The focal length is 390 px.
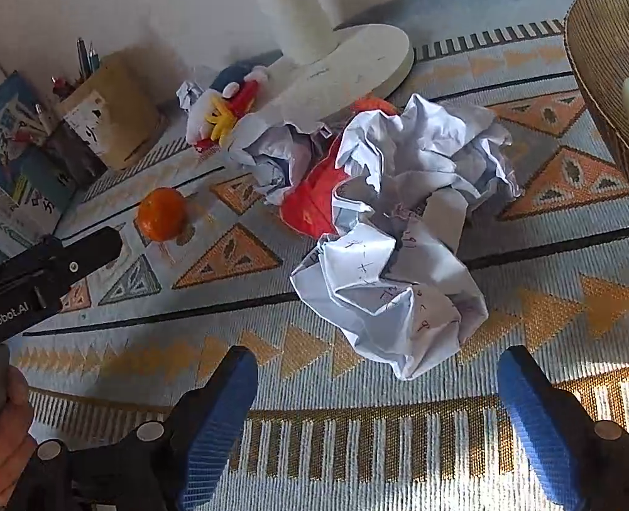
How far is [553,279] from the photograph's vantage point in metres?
0.13

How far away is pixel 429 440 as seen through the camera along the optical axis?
12.6 centimetres

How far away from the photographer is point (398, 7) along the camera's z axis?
315mm

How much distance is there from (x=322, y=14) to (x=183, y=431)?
1.053ft

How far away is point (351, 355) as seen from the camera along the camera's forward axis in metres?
0.16

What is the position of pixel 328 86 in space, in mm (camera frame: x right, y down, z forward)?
(7, -125, 269)

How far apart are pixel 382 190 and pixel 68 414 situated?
28.0 cm

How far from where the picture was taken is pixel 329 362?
6.46 inches

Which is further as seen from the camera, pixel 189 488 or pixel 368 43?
pixel 368 43

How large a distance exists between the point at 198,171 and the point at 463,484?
0.30 meters

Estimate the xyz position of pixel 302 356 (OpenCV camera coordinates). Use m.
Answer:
(-0.006, 0.046, 0.172)

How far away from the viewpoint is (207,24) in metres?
0.36

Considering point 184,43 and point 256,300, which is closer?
point 256,300

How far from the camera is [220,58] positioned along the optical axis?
0.40 metres

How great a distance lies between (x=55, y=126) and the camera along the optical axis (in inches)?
15.91

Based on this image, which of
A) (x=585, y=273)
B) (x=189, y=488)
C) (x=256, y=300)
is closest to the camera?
(x=189, y=488)

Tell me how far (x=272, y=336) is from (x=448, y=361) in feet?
0.28
